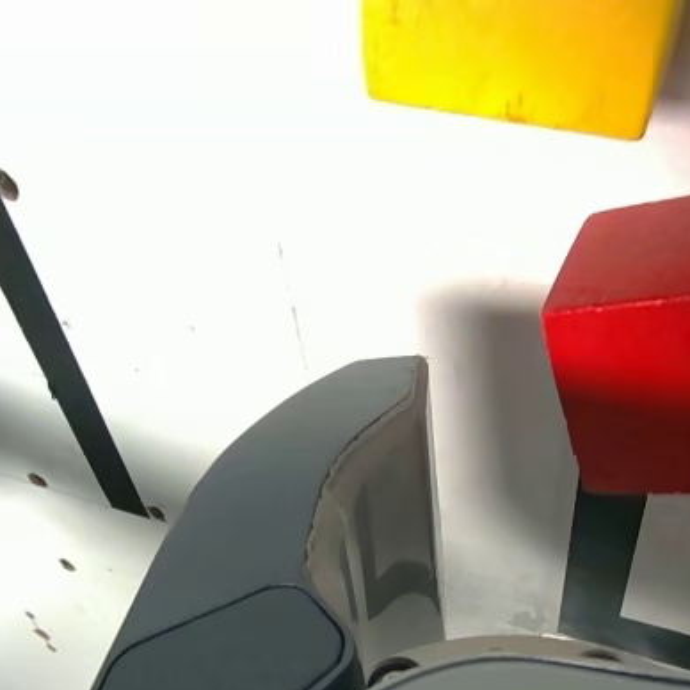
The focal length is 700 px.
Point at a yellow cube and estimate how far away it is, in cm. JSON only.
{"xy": [516, 61], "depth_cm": 8.9}
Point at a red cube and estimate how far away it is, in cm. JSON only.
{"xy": [689, 344], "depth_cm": 10.6}
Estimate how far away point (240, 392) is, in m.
0.214
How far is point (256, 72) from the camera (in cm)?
14.7
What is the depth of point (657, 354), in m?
0.109
